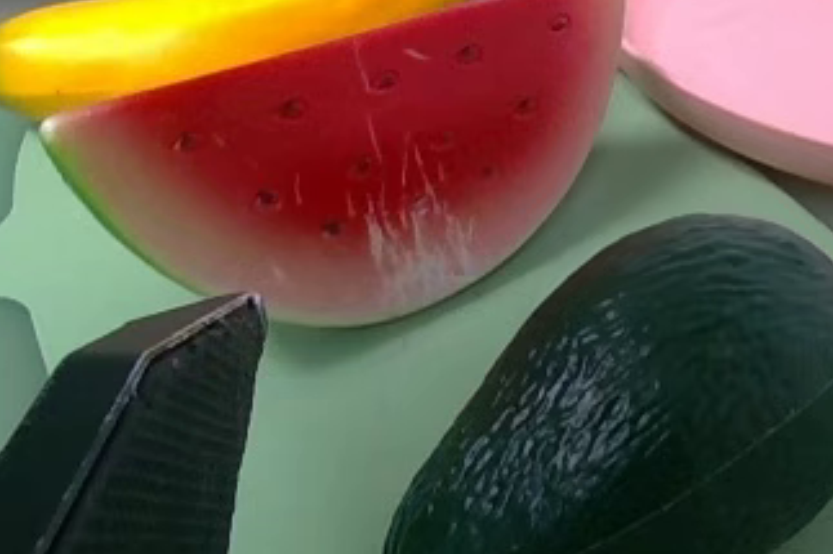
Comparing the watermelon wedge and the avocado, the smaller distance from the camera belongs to the avocado.
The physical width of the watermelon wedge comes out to 59 mm.
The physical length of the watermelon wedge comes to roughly 110 mm.
